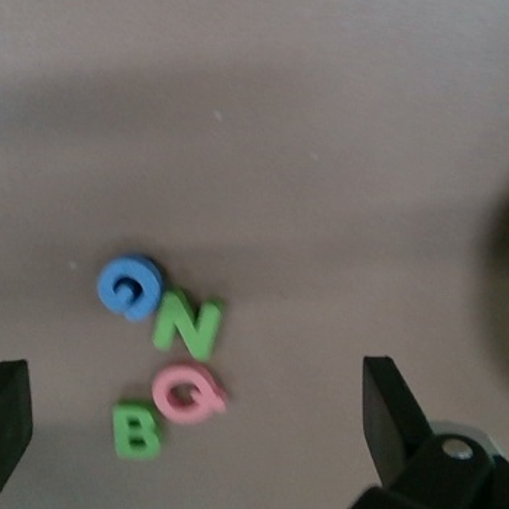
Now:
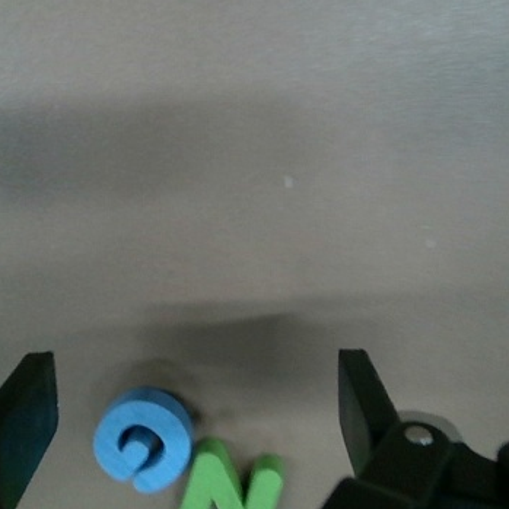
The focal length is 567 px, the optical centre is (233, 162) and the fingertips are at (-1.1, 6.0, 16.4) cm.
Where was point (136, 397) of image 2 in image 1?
[125, 258]
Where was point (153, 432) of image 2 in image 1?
[136, 282]
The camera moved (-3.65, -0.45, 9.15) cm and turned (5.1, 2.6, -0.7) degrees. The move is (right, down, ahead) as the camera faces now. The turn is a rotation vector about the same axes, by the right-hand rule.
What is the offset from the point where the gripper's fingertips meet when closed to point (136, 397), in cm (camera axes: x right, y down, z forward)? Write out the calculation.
Same point in image 1: (125, 258)
Lens distortion: small
Corrected for the turn = (125, 258) rotated by (-5.1, -2.6, 0.7) degrees = (94, 311)
Disparity in y = 311 − 397 = -86 px
Pixels from centre = 311 − 162 = 149 px
Depth = (focal length × move down − pixels from centre × move ahead) ÷ disparity = (567 × (-0.45) − 149 × 9.15) ÷ (-86) = (-255.15 − 1363.35) ÷ (-86) = -1618.5 ÷ (-86) = 18.8 cm
Right of the camera = (x − centre x) × depth ÷ focal length = (136 − 233) × 18.8 ÷ 567 = -3.2 cm
Down from the camera = (y − centre y) × depth ÷ focal length = (397 − 162) × 18.8 ÷ 567 = 7.8 cm
From the fingertips = (right, down, depth) − fingertips = (-3.2, 7.8, 18.8) − (-1.1, 6.0, 16.4) = (-2.1, 1.8, 2.4) cm
Between the fingers? no
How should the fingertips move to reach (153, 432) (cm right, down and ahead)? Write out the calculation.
Same point in image 1: (136, 282)
Lens distortion: small
Corrected for the turn = (136, 282) rotated by (-5.1, -2.6, 0.7) degrees = (105, 336)
Disparity in y = 336 − 432 = -96 px
Pixels from centre = 336 − 162 = 174 px
Depth = (focal length × move down − pixels from centre × move ahead) ÷ disparity = (567 × (-0.45) − 174 × 9.15) ÷ (-96) = (-255.15 − 1592.1) ÷ (-96) = -1847.25 ÷ (-96) = 19.2 cm
Right of the camera = (x − centre x) × depth ÷ focal length = (153 − 233) × 19.2 ÷ 567 = -2.7 cm
Down from the camera = (y − centre y) × depth ÷ focal length = (432 − 162) × 19.2 ÷ 567 = 9.1 cm
From the fingertips = (right, down, depth) − fingertips = (-2.7, 9.1, 19.2) − (-1.1, 6.0, 16.4) = (-1.6, 3.1, 2.8) cm
Between the fingers? no
